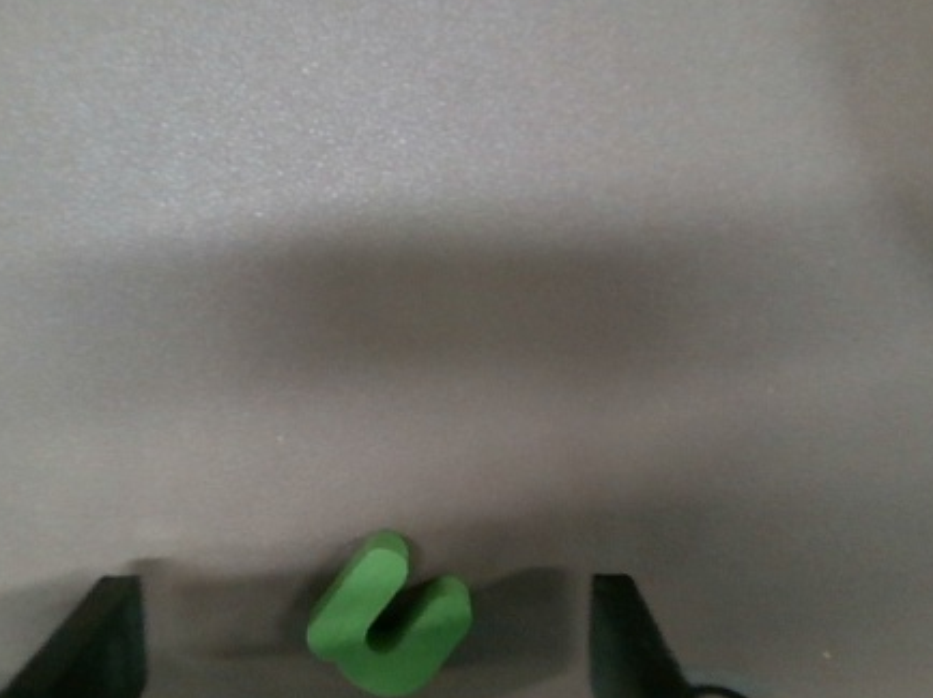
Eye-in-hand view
The separation between the fingertips and the green foam arch letter measures 2 cm.
